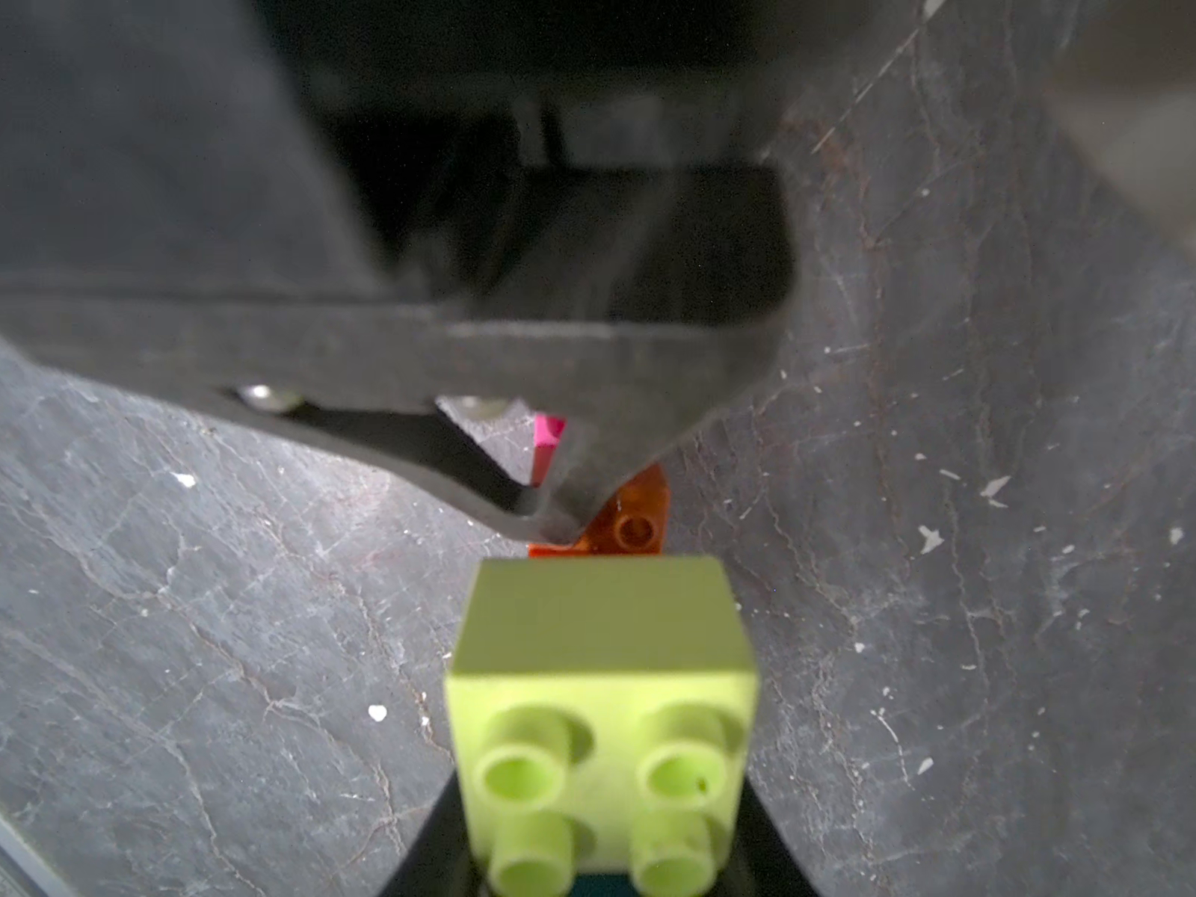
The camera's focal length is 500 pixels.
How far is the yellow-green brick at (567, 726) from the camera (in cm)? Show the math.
Physical size: about 3.5 cm
Endpoints: (452, 726), (751, 726)
Apparent size = 751 - 452 = 299 px
Distance = focal length * physical size / apparent size = 500 * 3.5 / 299 = 5.9 cm
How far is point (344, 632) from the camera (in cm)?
17.0
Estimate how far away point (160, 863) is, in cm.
21.0
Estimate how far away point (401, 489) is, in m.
0.151
